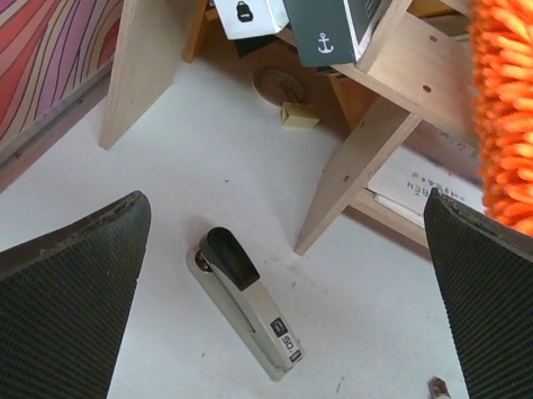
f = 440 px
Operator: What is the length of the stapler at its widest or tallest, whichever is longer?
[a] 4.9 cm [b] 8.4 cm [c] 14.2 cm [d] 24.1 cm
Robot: c
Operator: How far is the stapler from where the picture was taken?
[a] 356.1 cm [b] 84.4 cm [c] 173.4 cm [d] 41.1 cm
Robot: d
